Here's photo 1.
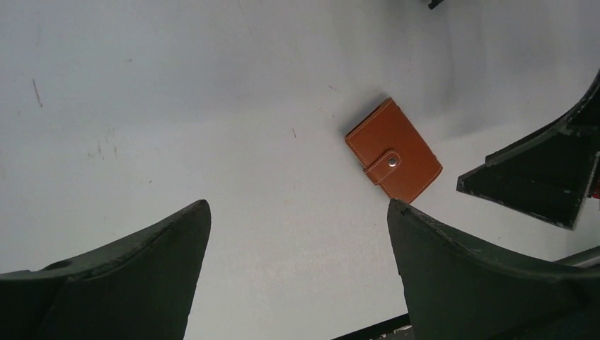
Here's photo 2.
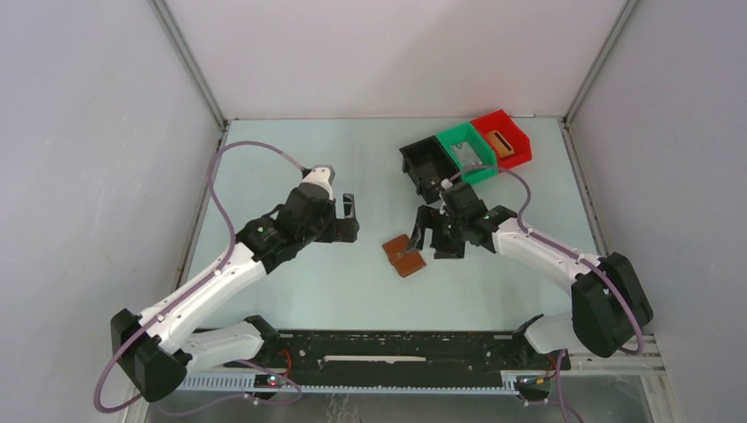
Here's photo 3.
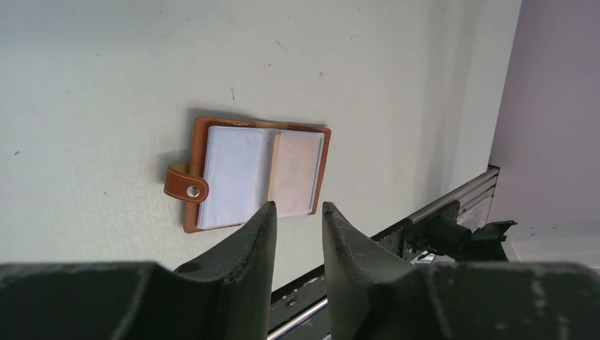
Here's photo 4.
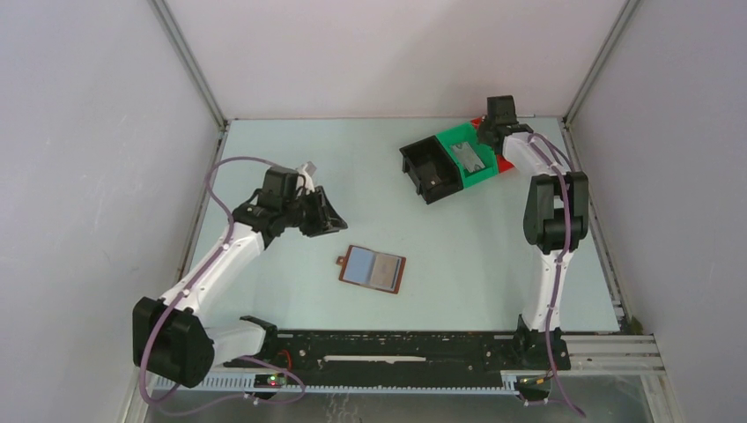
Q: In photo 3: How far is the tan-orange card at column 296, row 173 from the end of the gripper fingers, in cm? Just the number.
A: 17.8
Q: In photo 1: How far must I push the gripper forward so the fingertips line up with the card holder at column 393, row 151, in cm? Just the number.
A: 14.7
